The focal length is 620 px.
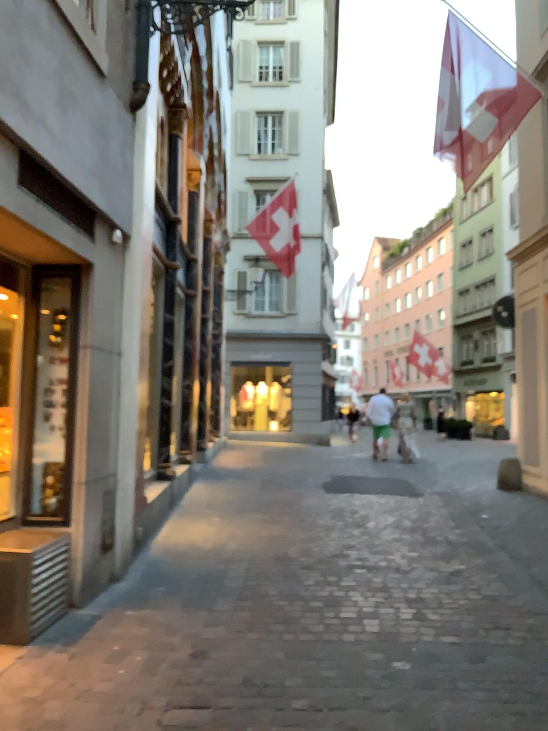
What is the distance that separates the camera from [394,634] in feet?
11.3

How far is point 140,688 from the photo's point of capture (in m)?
2.82

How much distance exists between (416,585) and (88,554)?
226 centimetres

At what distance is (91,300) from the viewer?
166 inches

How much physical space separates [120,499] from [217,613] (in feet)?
3.91

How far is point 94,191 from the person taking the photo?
13.0 feet

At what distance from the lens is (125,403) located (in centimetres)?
448

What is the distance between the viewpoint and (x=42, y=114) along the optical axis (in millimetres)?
3176

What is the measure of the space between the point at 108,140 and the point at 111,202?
424 mm

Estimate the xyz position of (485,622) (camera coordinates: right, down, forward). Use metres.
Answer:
(1.25, 1.56, 3.64)

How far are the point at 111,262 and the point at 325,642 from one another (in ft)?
9.19

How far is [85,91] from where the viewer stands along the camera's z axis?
3.77 meters

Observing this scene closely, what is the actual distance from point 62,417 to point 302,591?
2001 millimetres

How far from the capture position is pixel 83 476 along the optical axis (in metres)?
4.06

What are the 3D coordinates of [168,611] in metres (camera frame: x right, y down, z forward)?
(-0.65, 1.57, 3.81)

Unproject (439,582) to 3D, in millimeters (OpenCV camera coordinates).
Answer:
(1185, 1599, 4383)

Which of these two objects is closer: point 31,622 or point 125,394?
point 31,622

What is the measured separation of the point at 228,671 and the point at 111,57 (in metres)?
3.86

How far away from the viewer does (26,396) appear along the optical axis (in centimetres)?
399
